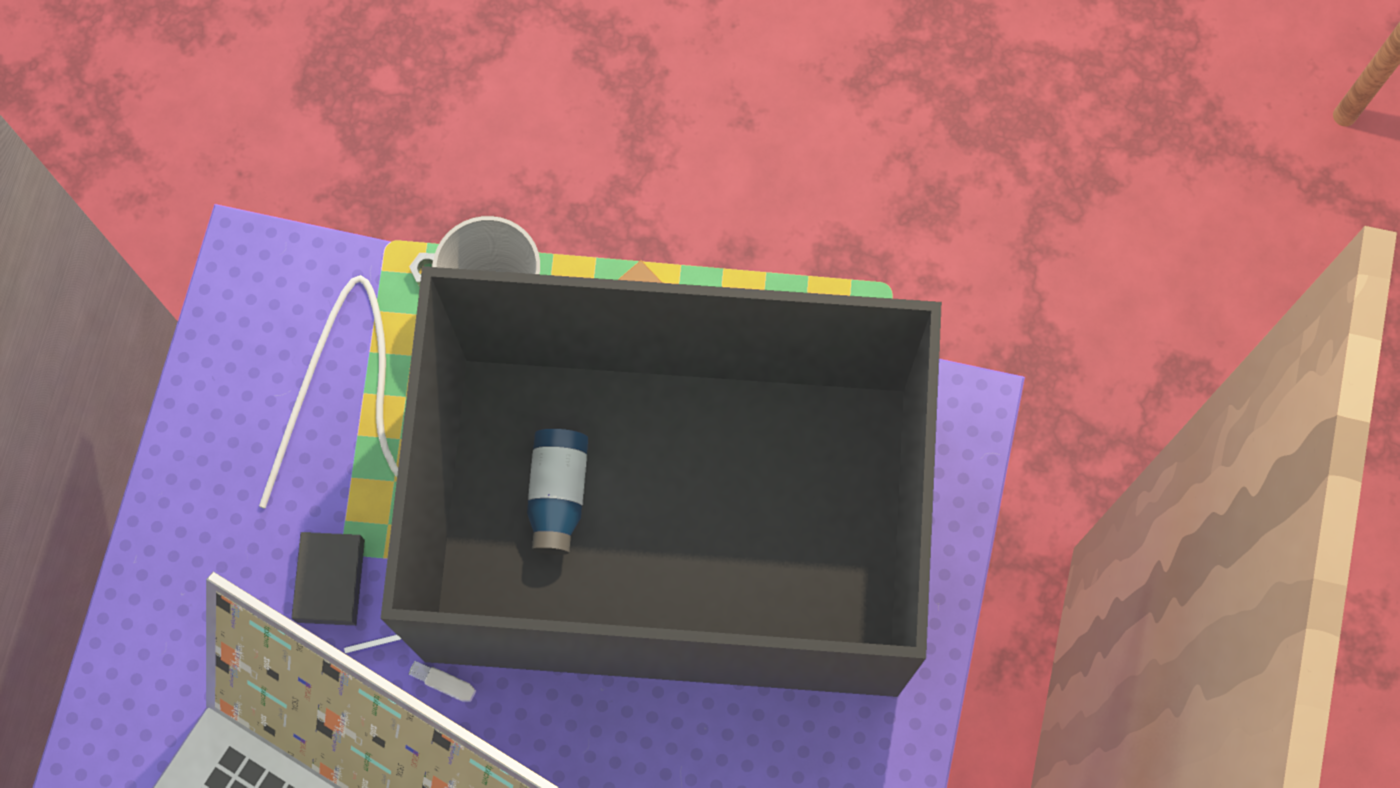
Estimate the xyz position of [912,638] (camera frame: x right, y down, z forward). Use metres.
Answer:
(0.151, 0.173, 1.402)

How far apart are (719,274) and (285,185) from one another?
0.871 m

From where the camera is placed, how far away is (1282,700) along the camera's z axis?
3.901 ft

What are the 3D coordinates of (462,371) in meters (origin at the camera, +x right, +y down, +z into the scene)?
(-0.196, -0.019, 1.634)

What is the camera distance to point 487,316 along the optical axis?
152.8cm

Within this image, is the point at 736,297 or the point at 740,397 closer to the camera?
the point at 736,297

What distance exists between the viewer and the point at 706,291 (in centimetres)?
143.9

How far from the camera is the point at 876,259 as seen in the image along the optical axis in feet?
7.658

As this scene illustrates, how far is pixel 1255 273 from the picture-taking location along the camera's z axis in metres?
2.326

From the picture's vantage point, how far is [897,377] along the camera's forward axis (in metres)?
1.605

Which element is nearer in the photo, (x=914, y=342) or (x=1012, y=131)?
(x=914, y=342)

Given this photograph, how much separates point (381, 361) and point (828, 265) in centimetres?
80.9

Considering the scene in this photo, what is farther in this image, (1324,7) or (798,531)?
(1324,7)

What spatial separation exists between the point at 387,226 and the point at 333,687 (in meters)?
1.019

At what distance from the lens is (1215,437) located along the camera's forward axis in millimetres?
1565

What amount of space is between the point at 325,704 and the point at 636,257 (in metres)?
0.988

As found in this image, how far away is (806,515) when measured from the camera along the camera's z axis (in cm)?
161.6

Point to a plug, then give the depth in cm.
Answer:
[443, 682], 157.1 cm
